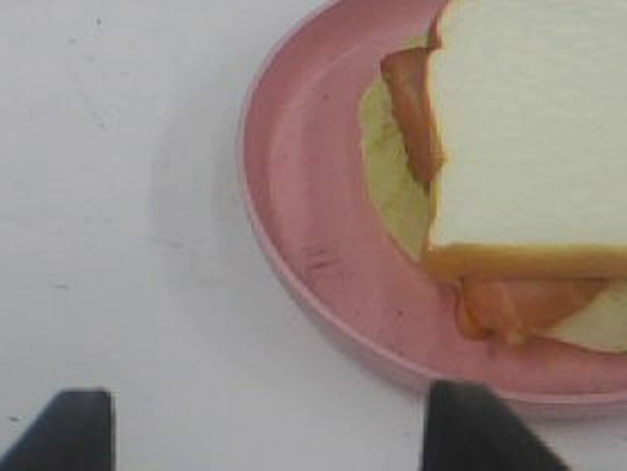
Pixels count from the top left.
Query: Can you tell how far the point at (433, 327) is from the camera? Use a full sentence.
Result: The range from the camera to the point at (433, 327) is 40.6 cm.
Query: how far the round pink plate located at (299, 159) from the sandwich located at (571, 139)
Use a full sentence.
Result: As the crow flies, the round pink plate located at (299, 159) to the sandwich located at (571, 139) is 10.8 cm.
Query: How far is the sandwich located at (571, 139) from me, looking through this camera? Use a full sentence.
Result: The camera sees the sandwich located at (571, 139) at a depth of 39.9 cm.
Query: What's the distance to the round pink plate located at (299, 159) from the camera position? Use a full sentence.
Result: From the viewpoint of this photo, the round pink plate located at (299, 159) is 44.9 cm away.
